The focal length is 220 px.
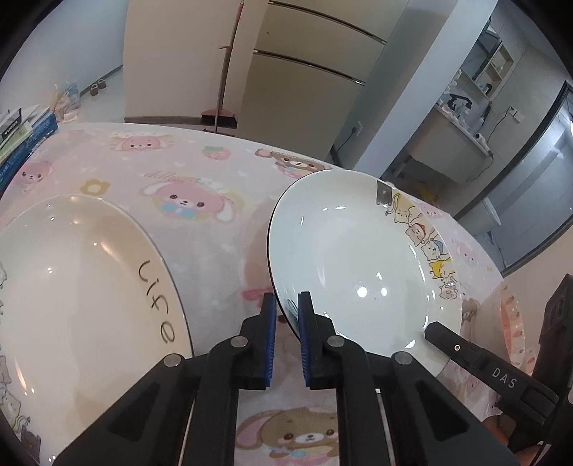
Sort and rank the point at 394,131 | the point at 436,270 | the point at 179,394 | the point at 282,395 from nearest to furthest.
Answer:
the point at 179,394
the point at 282,395
the point at 436,270
the point at 394,131

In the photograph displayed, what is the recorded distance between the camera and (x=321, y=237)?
187mm

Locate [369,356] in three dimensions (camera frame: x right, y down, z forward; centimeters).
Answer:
(3.1, 4.3, 7.1)

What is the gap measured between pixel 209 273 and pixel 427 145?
1510 millimetres

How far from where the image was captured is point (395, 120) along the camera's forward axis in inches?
39.13

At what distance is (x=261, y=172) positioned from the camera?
0.698ft

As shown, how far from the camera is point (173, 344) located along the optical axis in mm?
91

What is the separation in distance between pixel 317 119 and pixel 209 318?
3.445 feet

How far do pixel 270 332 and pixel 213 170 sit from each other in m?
0.165

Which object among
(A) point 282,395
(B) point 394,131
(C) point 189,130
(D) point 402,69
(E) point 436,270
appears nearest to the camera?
(A) point 282,395

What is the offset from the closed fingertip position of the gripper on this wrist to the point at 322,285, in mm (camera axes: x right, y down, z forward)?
(27, -1, 33)

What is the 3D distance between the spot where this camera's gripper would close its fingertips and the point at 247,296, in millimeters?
29

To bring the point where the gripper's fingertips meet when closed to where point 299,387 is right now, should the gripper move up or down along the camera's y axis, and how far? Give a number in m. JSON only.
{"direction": "down", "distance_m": 0.060}

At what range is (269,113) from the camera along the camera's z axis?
35.45 inches

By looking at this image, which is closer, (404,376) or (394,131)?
(404,376)

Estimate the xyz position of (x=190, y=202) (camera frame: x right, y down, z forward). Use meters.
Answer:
(-0.080, -0.033, 0.169)

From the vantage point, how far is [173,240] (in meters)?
0.148

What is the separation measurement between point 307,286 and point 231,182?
0.114 m

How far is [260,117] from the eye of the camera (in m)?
0.918

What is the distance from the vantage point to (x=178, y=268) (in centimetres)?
13.9

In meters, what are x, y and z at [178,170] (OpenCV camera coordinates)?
(-0.102, -0.068, 0.184)

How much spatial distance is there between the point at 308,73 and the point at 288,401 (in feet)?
3.348

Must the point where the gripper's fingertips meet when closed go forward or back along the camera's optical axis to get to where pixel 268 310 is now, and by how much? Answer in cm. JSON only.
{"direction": "back", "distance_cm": 3.0}

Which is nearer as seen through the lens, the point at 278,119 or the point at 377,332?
the point at 377,332

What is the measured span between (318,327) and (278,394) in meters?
0.068

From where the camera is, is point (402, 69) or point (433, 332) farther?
point (402, 69)

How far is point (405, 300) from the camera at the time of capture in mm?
179
